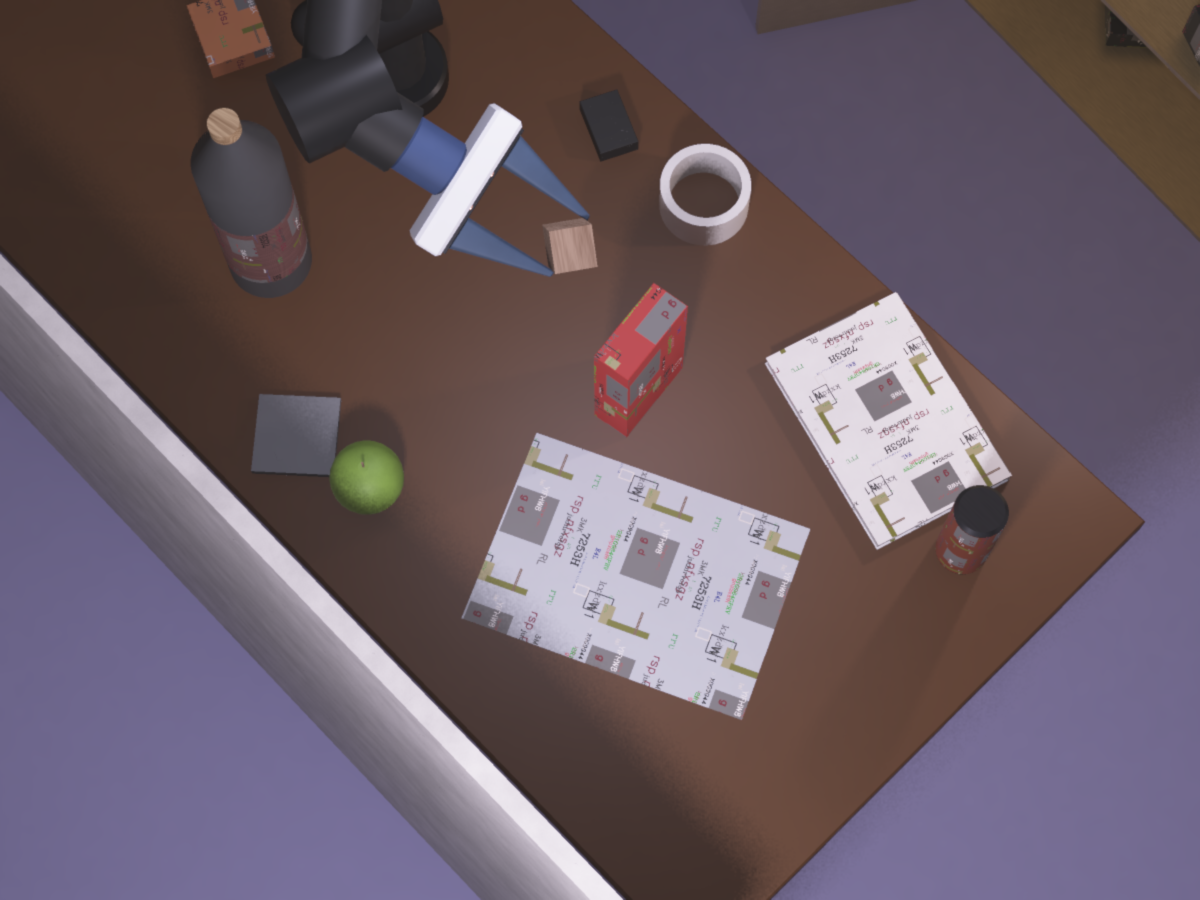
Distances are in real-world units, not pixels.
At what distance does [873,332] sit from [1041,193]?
3.960 ft

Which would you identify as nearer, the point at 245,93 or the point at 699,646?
the point at 699,646

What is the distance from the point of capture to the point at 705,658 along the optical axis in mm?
2245

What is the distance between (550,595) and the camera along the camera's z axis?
2.267 meters

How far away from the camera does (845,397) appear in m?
2.319

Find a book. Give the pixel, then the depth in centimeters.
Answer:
[886, 419], 231.1 centimeters

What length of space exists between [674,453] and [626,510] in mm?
79

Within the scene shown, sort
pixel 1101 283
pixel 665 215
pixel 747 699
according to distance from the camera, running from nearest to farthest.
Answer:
pixel 747 699, pixel 665 215, pixel 1101 283

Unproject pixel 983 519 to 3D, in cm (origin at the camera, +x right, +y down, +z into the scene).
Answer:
(36.5, 6.6, 215.1)

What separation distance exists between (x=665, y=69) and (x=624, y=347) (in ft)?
4.720

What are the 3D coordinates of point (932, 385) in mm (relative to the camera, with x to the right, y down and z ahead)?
(342, -66, 2323)

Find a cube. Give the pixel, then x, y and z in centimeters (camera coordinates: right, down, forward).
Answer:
(569,245), at (-2.7, -18.0, 198.5)

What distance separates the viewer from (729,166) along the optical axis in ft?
7.822

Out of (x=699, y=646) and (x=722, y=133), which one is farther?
(x=722, y=133)

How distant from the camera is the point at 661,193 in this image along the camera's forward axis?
2360 mm

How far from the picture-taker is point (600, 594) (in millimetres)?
2267

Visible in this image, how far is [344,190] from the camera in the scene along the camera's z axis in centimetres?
241.6

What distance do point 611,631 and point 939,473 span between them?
0.370 m

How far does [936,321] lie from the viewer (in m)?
3.383
